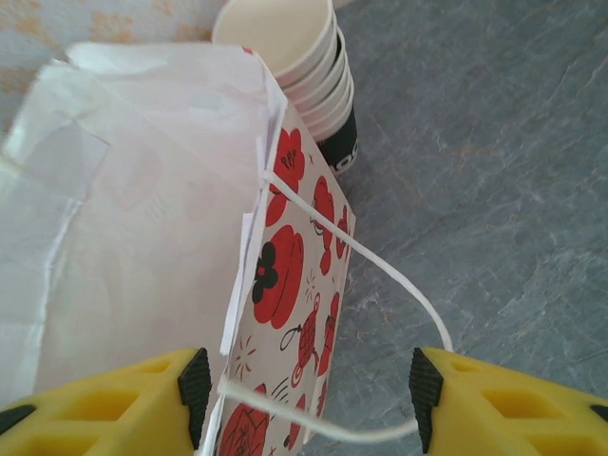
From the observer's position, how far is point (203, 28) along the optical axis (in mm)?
488

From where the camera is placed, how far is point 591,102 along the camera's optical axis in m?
0.361

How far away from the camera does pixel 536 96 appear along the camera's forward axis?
37.8cm

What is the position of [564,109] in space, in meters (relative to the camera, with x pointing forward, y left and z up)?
(0.366, -0.256, 0.115)

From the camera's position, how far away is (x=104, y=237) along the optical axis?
229mm

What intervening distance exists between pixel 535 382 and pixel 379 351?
0.295 metres

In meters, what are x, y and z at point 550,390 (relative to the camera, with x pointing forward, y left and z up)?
(0.068, -0.045, -0.031)

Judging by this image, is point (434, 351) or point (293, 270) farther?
point (293, 270)

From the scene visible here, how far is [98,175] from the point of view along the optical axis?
22.1 cm

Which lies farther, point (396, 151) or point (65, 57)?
point (65, 57)

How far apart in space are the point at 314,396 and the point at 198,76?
244mm

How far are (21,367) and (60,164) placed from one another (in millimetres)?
106

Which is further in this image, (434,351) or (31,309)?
(31,309)

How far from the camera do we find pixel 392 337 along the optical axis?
352mm

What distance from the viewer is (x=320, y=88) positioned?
0.269m

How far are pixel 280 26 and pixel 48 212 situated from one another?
185 mm

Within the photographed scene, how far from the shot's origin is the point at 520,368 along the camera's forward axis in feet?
1.033

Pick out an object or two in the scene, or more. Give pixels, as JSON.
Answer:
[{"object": "white string handle", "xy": [380, 265]}]
